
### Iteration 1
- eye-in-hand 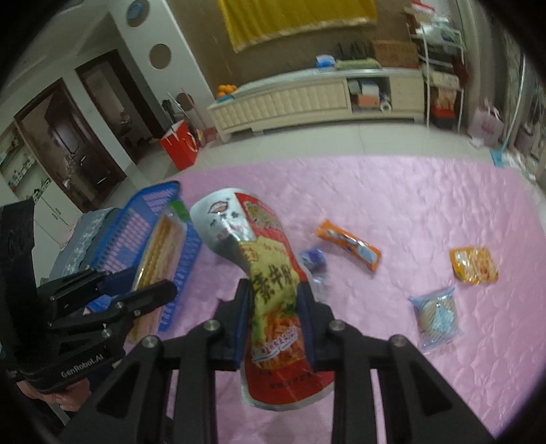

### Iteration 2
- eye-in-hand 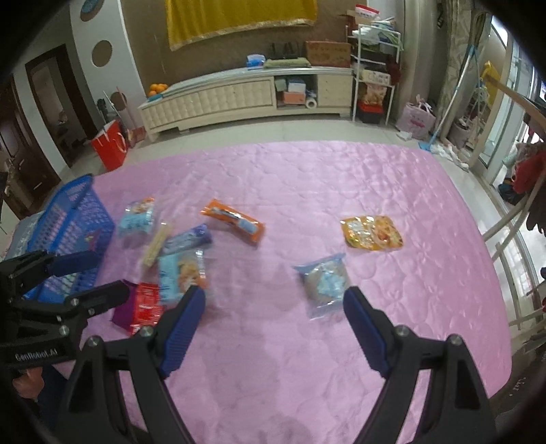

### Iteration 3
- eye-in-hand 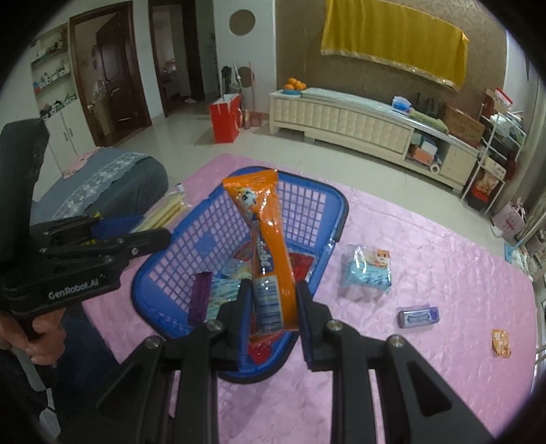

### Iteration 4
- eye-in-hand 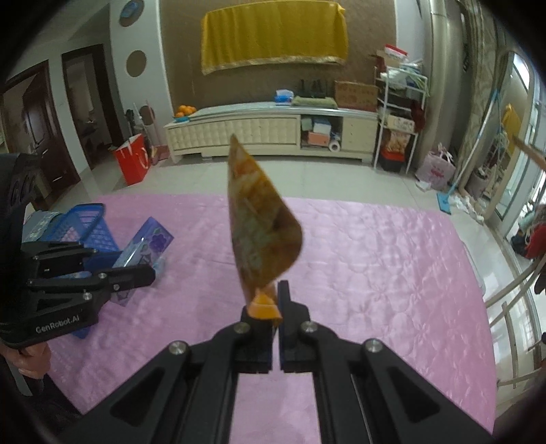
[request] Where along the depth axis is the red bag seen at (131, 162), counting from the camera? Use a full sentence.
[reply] Measured from the camera, the red bag seen at (131, 162) is 1.396 m away.
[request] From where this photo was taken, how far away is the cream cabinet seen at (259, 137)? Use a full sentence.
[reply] From the viewpoint of this photo, the cream cabinet seen at (259, 137) is 1.474 m away.
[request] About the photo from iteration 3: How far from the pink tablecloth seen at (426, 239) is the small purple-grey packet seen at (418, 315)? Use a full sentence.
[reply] The distance separating the small purple-grey packet seen at (418, 315) and the pink tablecloth seen at (426, 239) is roughly 0.203 m.
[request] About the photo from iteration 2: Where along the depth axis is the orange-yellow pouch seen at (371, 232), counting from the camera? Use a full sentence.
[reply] The camera sees the orange-yellow pouch seen at (371, 232) at a depth of 0.284 m.
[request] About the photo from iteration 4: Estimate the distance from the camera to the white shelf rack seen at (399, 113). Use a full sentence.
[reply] Looking through the camera, the white shelf rack seen at (399, 113) is about 1.109 m away.
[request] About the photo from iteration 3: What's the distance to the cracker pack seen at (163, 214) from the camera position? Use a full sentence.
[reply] The depth of the cracker pack seen at (163, 214) is 0.151 m.
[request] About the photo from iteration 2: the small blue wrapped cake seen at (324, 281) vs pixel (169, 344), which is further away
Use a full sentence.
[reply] Depth comparison of the small blue wrapped cake seen at (324, 281) and pixel (169, 344): the farther is the small blue wrapped cake seen at (324, 281).
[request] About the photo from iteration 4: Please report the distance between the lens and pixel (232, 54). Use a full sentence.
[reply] The camera is separated from pixel (232, 54) by 1.203 m.
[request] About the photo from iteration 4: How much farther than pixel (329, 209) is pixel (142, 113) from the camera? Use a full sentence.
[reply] Depth-wise, pixel (142, 113) exceeds pixel (329, 209) by 1.147 m.
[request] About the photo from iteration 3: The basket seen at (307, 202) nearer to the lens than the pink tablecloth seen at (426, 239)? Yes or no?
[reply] yes
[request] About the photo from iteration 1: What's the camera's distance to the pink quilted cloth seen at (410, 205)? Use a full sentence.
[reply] Measured from the camera, the pink quilted cloth seen at (410, 205) is 0.309 m away.
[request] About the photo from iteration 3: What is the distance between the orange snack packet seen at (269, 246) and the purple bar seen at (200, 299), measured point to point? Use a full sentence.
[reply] The straight-line distance between the orange snack packet seen at (269, 246) and the purple bar seen at (200, 299) is 0.182 m.
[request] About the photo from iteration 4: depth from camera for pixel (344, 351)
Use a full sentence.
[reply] The depth of pixel (344, 351) is 0.068 m.
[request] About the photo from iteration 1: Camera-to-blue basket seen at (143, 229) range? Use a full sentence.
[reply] The camera is separated from the blue basket seen at (143, 229) by 0.406 m.
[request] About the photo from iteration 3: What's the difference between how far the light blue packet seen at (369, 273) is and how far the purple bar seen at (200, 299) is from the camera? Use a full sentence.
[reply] The camera's distance to the light blue packet seen at (369, 273) is greater than its distance to the purple bar seen at (200, 299) by 0.048 m.
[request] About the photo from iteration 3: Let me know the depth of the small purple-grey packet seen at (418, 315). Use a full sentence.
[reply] Relative to the camera, the small purple-grey packet seen at (418, 315) sits at a depth of 0.253 m.
